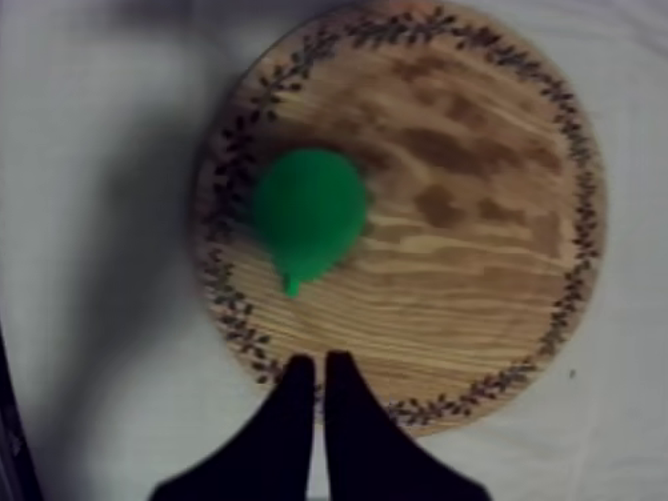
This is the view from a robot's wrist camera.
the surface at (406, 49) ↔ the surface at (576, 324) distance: 24.5 cm
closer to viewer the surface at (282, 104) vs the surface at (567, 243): the surface at (282, 104)
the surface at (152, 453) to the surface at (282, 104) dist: 25.1 cm
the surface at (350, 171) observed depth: 27.8 cm
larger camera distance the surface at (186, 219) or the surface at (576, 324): the surface at (576, 324)
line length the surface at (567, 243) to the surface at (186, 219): 27.2 cm
